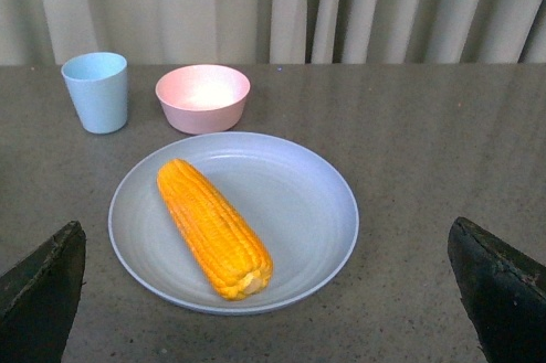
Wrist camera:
The TCP reaches the corn @ (230, 252) after a tool-frame translation of one centimetre left, eighteen centimetres down and seventeen centimetres forward.
